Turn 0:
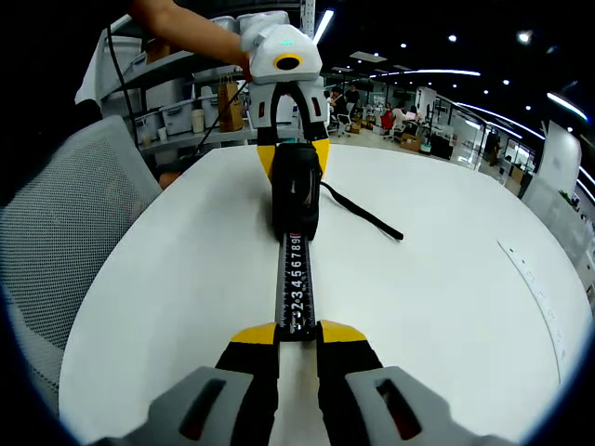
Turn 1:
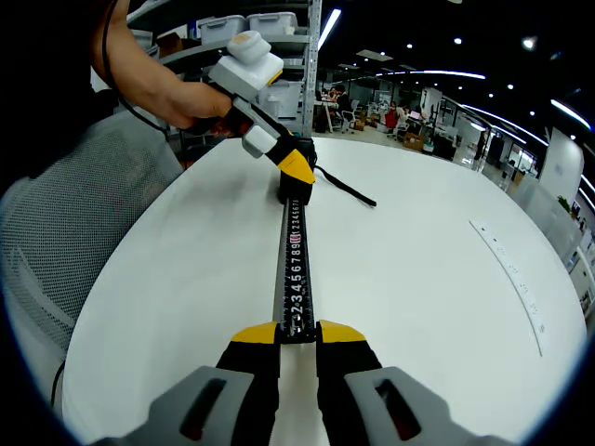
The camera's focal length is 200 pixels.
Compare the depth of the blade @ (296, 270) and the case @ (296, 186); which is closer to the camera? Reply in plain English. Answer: The blade is closer.
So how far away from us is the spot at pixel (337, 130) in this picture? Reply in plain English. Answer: Roughly 4318 mm.
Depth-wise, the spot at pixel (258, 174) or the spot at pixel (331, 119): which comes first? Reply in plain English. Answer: The spot at pixel (258, 174) is the nearer one.
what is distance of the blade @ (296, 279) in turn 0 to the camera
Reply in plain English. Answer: Maybe 147 mm.
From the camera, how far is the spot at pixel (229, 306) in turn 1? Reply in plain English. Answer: Approximately 151 mm.
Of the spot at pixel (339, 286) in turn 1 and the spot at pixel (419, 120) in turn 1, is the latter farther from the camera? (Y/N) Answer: Y
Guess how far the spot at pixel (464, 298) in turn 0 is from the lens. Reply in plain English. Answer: Approximately 141 mm.
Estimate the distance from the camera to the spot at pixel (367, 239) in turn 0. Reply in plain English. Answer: Its depth is about 213 mm.
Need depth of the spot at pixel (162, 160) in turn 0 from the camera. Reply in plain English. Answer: 1512 mm, roughly.
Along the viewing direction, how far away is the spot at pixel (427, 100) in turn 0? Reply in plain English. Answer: Looks like 4057 mm.
